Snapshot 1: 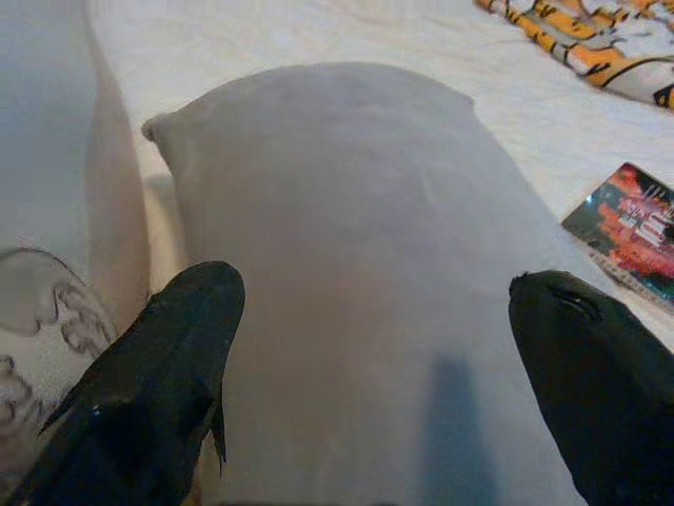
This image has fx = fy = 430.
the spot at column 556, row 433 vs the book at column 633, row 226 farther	The book at column 633, row 226.
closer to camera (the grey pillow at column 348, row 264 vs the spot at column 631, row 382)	The spot at column 631, row 382.
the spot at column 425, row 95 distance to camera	26.8 cm.
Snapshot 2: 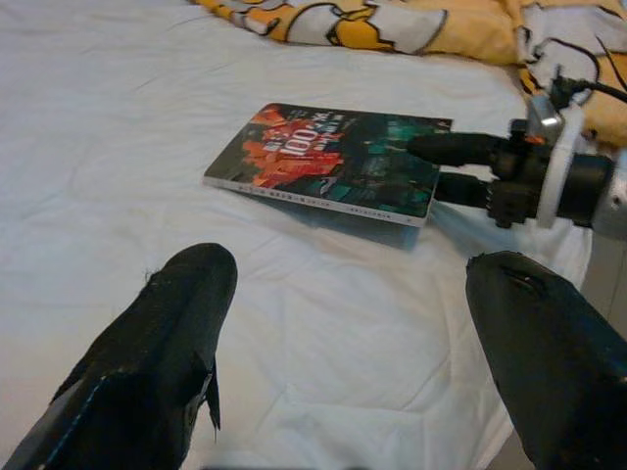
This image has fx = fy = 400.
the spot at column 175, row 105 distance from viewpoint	44.4 cm.
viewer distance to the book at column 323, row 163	35.5 cm.
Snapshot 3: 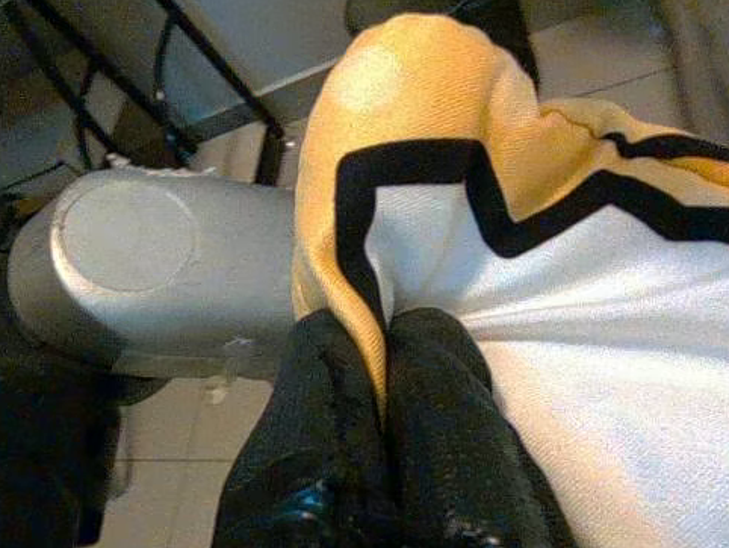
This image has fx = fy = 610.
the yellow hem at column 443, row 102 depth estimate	9.6 cm.
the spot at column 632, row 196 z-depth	11.1 cm.
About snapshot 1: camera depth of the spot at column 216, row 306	8.5 cm.
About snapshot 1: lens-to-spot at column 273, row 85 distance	25.5 cm.
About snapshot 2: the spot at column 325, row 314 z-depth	27.4 cm.
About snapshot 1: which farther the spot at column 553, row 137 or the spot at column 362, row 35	The spot at column 362, row 35.
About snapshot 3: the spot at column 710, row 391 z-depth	8.9 cm.
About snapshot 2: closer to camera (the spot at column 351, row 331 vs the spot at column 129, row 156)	The spot at column 351, row 331.
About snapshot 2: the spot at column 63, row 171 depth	34.5 cm.
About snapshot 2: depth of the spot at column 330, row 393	24.2 cm.
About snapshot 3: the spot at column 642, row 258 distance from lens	10.6 cm.
